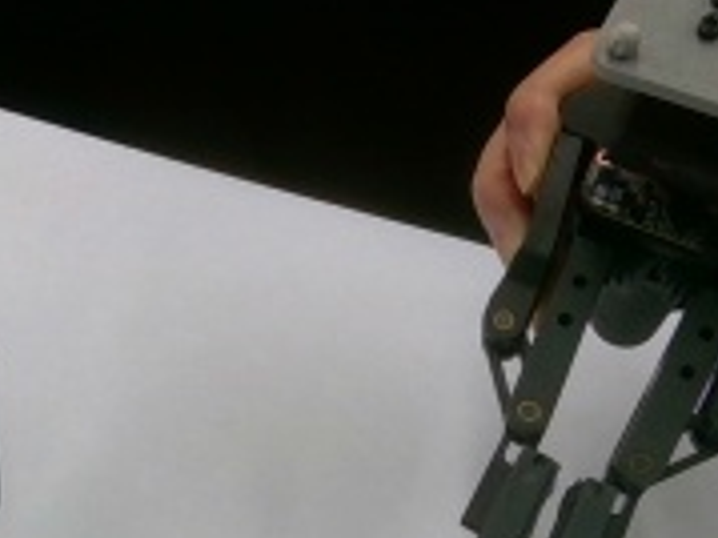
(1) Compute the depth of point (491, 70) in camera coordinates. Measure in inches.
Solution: about 45.1 in
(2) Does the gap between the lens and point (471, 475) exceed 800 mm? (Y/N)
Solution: N
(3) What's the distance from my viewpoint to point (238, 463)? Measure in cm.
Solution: about 30.3 cm
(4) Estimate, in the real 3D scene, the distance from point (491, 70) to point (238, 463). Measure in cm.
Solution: about 92.7 cm
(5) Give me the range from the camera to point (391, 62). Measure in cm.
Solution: about 117.0 cm
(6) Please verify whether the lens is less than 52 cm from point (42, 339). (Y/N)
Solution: Y
